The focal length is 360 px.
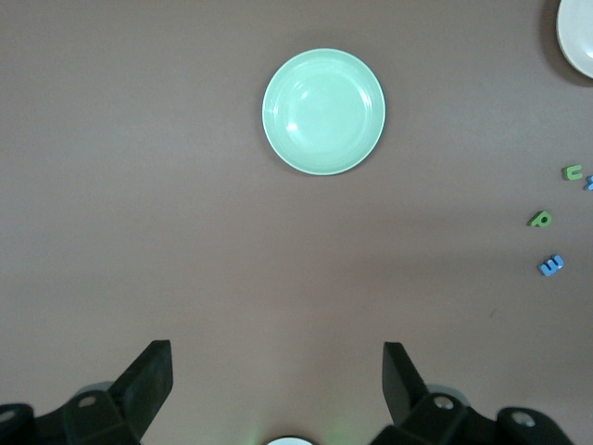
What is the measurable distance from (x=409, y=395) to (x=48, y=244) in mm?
737

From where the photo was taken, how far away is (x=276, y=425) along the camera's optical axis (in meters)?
0.70

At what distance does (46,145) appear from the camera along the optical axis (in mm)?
629

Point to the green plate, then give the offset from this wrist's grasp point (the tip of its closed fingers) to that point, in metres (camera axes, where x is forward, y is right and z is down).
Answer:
(324, 112), offset (0.439, 0.053, -0.254)

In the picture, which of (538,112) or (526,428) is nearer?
(526,428)

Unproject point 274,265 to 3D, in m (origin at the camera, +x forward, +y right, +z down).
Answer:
(0.653, -0.045, 0.071)

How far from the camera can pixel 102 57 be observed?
604mm

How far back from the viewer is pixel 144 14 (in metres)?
0.59

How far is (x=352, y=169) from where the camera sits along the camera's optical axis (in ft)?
2.04

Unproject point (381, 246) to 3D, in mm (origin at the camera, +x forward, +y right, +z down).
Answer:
(641, 146, 35)

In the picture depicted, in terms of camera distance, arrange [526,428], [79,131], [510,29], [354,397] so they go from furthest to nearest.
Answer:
[354,397] → [79,131] → [510,29] → [526,428]

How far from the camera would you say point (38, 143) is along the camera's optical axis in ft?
2.06

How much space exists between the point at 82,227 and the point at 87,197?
0.06 m

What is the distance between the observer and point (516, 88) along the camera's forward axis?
23.36 inches

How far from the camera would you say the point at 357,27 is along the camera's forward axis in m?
0.59

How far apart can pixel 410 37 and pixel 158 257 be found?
1.891 feet

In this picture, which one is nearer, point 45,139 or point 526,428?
point 526,428

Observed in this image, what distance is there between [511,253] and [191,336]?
23.91 inches
